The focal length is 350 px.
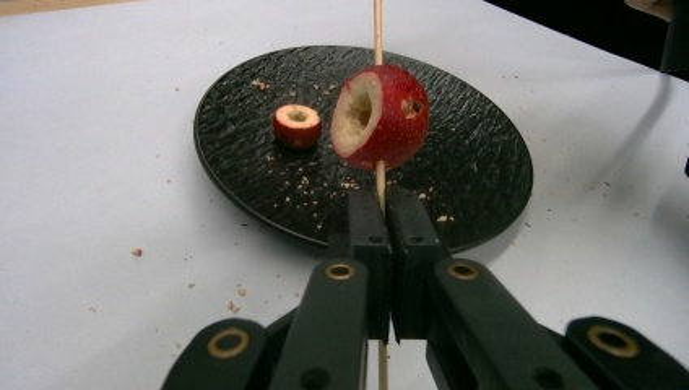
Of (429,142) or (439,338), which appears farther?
(429,142)

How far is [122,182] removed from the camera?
193 mm

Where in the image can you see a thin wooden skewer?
[379,28]

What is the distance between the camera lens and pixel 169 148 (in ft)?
0.71

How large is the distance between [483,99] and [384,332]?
9.22 inches

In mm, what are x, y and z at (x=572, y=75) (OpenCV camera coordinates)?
(246, -129, 377)

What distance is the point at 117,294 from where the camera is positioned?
0.15 metres

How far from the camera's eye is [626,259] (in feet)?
0.67

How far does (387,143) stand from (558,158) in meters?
0.24

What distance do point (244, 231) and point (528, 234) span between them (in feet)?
0.53

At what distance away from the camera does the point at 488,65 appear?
0.37 m

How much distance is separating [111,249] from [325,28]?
1.002 ft

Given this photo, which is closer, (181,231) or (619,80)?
(181,231)

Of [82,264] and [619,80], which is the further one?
[619,80]

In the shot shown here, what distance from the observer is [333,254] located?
3.23 inches

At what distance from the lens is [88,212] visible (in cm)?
17.7

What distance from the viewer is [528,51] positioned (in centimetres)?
41.0

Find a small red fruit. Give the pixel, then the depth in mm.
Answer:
(382, 117), 81 mm

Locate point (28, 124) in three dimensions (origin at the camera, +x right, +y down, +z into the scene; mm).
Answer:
(-193, -43, 214)
